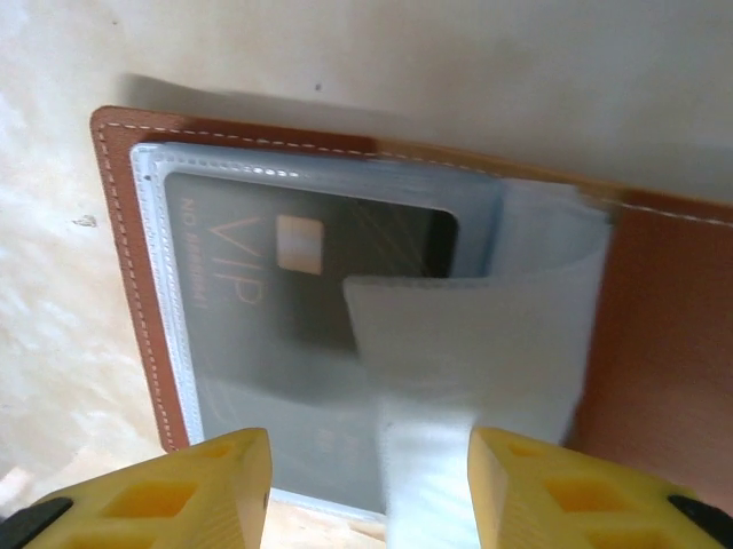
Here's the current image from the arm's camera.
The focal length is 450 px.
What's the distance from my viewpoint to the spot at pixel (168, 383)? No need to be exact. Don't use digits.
twelve centimetres

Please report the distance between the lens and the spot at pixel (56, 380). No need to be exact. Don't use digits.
fifteen centimetres

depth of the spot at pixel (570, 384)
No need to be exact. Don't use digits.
nine centimetres

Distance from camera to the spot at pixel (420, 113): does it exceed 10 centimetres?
no

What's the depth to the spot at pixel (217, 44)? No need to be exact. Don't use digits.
eight centimetres

